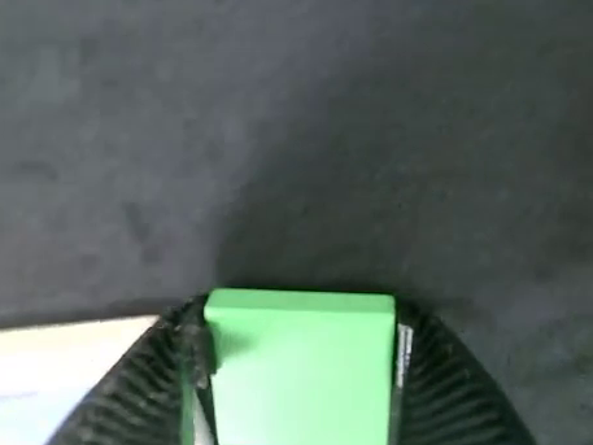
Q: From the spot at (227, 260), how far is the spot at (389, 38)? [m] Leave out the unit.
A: 0.054
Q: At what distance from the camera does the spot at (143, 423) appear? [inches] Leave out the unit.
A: 3.6
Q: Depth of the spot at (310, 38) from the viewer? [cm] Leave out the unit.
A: 9.7
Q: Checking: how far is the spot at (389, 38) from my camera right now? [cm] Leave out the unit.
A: 9.6
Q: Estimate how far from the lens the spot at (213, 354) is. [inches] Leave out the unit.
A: 4.6
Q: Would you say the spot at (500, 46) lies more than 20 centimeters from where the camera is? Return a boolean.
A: False
